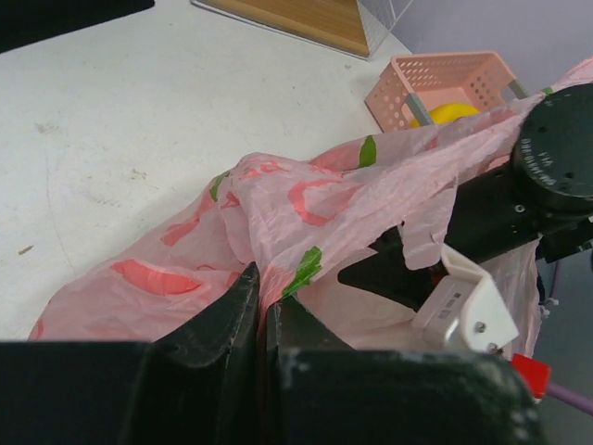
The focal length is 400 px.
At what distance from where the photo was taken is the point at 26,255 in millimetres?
330

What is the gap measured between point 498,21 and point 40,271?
781 millimetres

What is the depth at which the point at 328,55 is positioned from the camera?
0.644m

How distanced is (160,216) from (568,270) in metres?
0.654

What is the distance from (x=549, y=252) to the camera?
495mm

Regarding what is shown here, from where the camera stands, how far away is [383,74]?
58.1cm

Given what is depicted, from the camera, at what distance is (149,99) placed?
17.91 inches

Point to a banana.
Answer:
[446,113]

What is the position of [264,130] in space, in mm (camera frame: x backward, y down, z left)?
(-513, -118, 41)

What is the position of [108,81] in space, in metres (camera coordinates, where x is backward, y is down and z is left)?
(-0.442, -0.159, 0.211)

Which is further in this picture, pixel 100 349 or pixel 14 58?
pixel 14 58

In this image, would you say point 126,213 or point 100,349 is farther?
point 126,213

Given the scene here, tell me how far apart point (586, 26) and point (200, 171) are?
0.643 m

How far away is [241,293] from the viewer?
4.29 inches

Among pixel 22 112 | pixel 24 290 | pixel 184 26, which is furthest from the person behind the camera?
pixel 184 26

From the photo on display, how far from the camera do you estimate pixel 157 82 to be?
472 mm

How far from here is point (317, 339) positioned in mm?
80

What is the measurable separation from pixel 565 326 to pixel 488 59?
463mm
